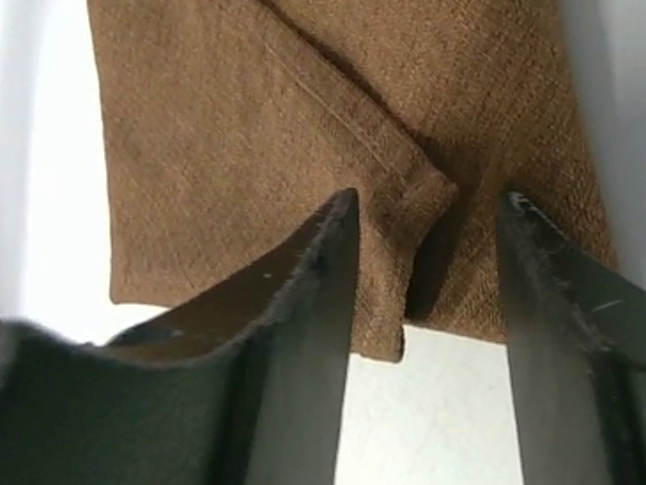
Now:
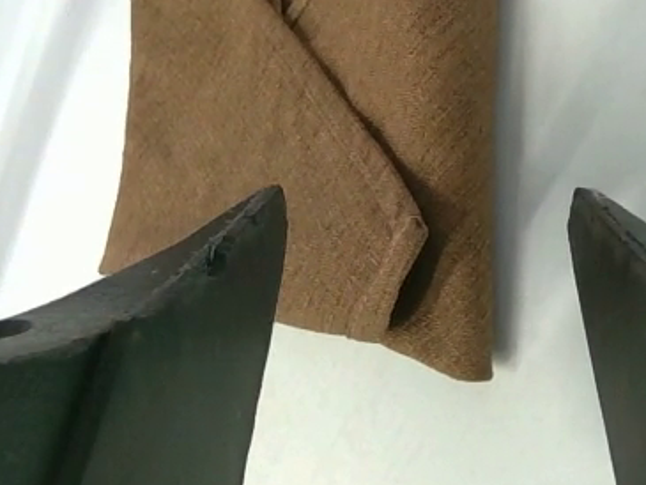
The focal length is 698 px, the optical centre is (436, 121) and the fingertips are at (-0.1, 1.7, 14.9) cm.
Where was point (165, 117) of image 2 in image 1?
[126, 115]
